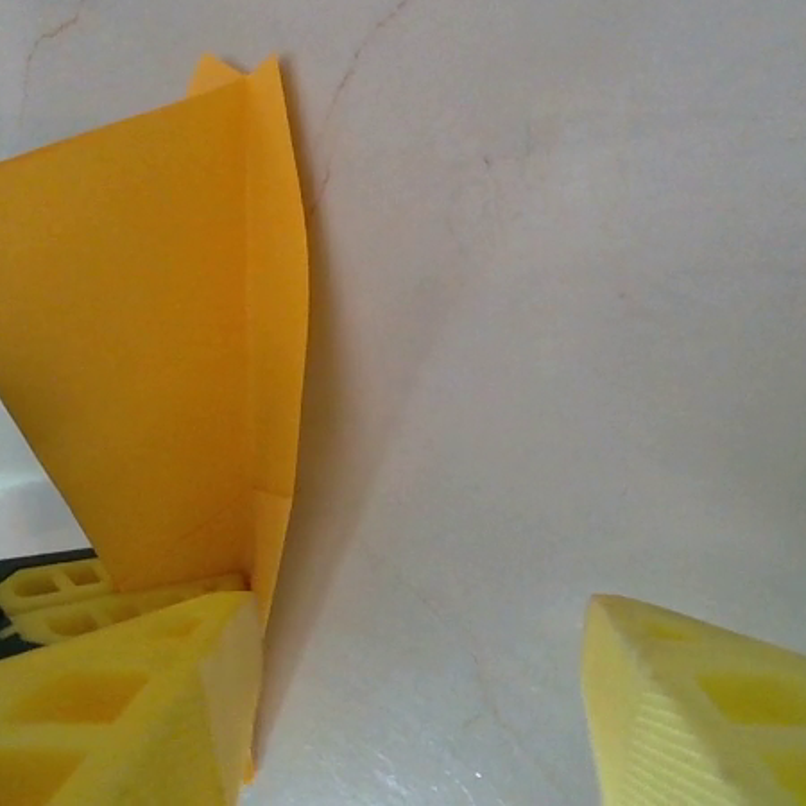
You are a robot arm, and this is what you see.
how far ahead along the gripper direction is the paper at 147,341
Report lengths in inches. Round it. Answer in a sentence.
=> In the gripper's forward direction, the gap from the tips to the paper at 147,341 measures 4 in.
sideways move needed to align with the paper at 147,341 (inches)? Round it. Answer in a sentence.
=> The lateral move that lines the hand up with the paper at 147,341 is 3 in to the left.
